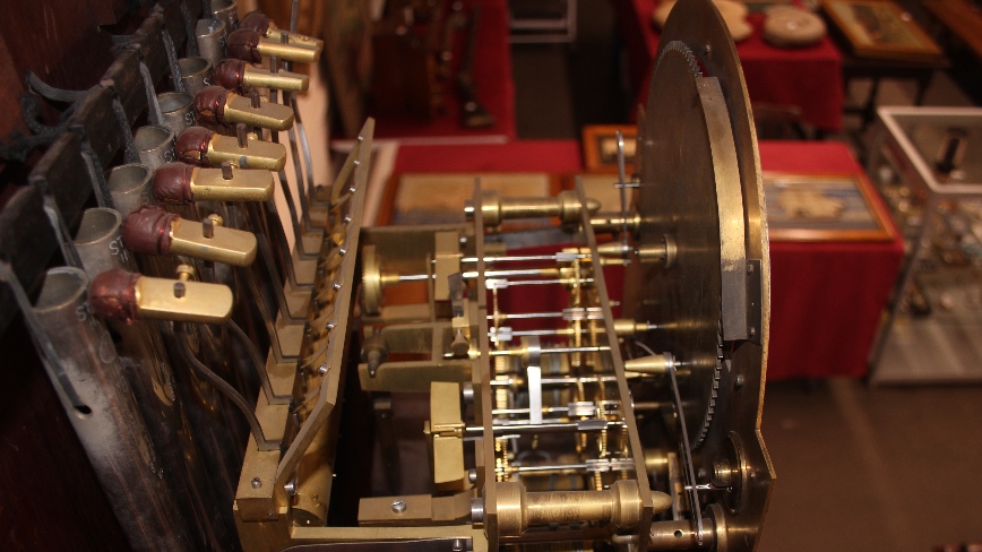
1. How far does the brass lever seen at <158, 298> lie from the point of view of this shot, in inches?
40 inches from the camera.
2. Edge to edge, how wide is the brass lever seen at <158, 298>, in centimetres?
Approximately 4 centimetres.
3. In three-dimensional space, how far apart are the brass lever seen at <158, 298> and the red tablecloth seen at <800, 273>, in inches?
Looks like 77 inches.
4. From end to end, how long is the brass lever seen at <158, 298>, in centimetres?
I'd guess 13 centimetres.
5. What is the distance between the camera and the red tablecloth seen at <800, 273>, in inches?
It's 106 inches away.
